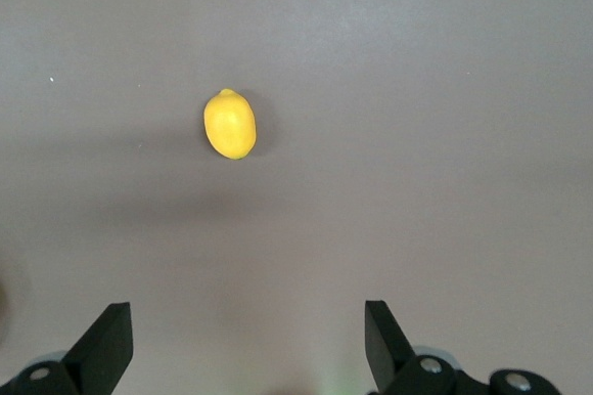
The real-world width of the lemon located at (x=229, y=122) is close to 2.5 inches.
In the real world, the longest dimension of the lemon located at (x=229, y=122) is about 3.5 inches.
